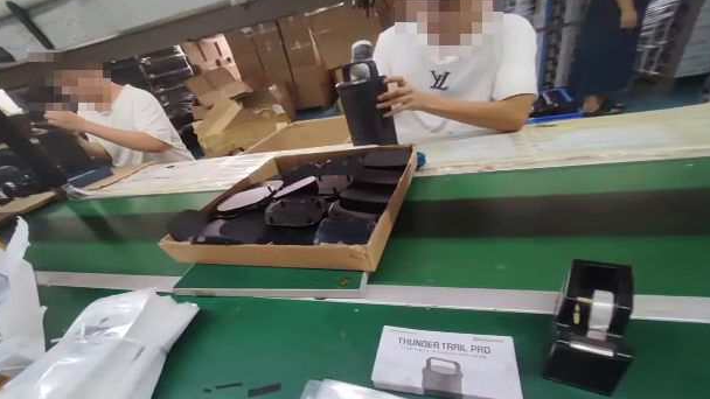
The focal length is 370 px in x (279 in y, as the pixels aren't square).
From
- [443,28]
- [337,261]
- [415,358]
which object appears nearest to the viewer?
[415,358]

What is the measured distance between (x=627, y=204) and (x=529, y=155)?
0.223 metres

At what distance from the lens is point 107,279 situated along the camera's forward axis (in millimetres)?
629

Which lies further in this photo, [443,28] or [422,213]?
[443,28]

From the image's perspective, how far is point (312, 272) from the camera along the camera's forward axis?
494mm

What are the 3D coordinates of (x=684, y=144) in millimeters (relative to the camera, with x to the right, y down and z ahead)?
(585, -123, 732)

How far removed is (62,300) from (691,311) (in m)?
0.850

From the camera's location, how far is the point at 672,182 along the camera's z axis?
2.173ft

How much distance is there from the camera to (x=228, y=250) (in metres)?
0.495

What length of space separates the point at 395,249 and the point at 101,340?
439 millimetres

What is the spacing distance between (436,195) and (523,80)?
0.496m

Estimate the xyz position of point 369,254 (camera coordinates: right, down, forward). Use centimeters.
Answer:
(1.7, 9.2, 45.1)

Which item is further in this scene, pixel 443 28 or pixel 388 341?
pixel 443 28

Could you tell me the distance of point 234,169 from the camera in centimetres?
114.2

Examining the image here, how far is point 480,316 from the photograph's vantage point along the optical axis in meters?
0.397

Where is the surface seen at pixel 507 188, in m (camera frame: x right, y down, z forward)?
(0.284, -0.024, 0.730)

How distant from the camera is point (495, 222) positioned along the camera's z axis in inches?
27.63

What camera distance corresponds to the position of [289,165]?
87.8 cm

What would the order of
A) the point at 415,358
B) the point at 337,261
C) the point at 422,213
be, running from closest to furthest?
the point at 415,358 → the point at 337,261 → the point at 422,213

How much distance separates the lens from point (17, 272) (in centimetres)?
47.3

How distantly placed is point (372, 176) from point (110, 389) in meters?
0.553

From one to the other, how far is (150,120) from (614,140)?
153.5 centimetres
